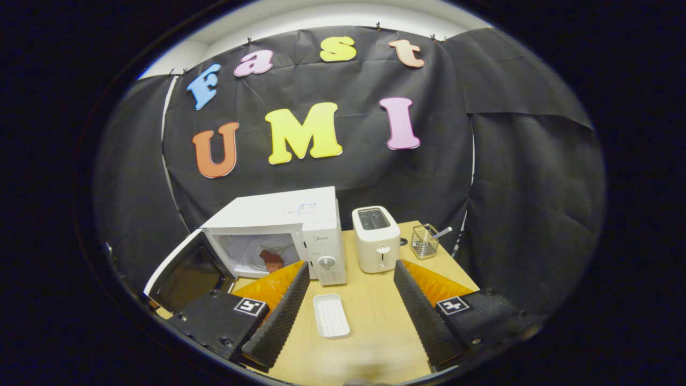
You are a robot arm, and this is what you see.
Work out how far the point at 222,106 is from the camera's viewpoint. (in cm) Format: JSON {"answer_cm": 60.3}
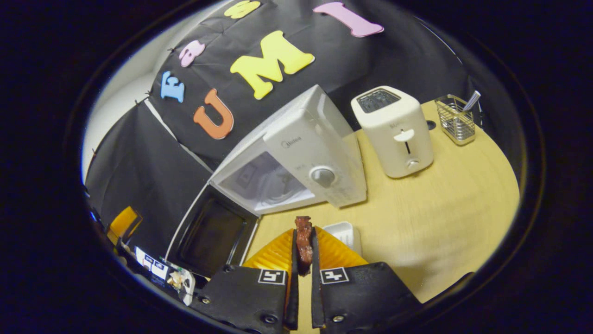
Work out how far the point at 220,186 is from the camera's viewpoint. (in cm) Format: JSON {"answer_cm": 41.9}
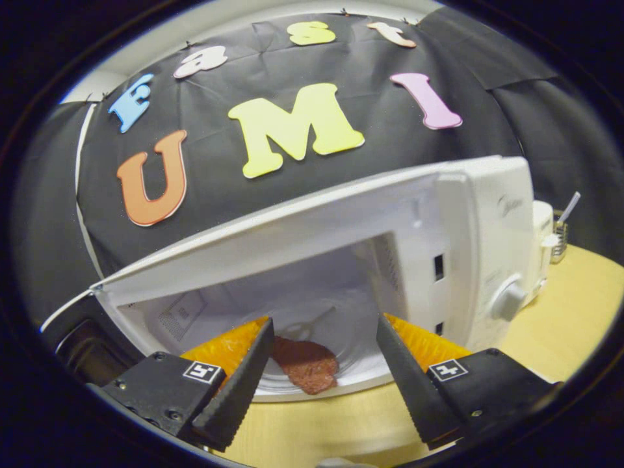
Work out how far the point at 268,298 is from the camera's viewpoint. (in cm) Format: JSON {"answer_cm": 39.1}
